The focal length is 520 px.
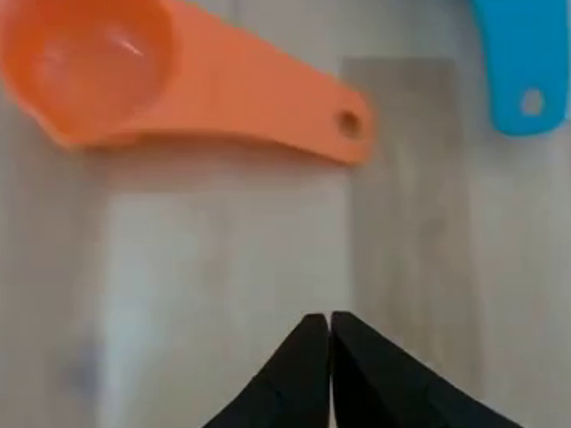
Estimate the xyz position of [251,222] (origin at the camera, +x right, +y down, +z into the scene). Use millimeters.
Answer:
(-12, 3, 187)

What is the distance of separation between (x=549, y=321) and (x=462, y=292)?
0.033 m

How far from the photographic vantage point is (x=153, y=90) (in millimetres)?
188

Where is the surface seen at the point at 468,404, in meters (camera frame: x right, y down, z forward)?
(0.023, 0.024, 0.065)

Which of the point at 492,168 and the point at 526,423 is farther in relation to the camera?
the point at 492,168

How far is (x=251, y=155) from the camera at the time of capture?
19.4cm

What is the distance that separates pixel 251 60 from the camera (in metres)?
0.178

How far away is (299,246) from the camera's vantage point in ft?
0.612

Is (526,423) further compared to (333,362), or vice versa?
(526,423)

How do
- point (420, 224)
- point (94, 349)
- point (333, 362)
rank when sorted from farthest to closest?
1. point (420, 224)
2. point (94, 349)
3. point (333, 362)

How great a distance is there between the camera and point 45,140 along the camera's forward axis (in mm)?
189

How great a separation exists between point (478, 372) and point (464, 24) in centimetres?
13.6

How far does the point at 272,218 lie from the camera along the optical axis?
7.42 inches

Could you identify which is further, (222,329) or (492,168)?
(492,168)

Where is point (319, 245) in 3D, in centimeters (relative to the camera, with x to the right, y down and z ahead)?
(1.2, 1.1, 18.7)

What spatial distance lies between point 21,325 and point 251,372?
3.12 inches

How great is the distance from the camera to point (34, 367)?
16.9 centimetres

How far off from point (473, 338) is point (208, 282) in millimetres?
96

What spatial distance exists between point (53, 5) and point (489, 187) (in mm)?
167

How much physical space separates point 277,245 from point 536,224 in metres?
0.098

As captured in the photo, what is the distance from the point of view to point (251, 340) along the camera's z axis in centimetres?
17.7

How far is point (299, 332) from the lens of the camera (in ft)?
0.304

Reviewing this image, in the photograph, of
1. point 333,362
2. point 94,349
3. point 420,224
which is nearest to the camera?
point 333,362
